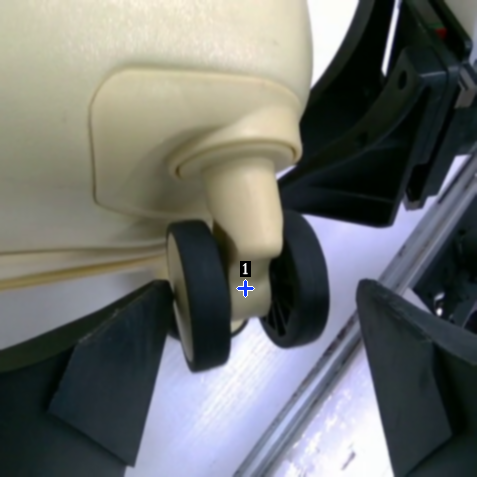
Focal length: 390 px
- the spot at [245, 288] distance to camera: 14 cm
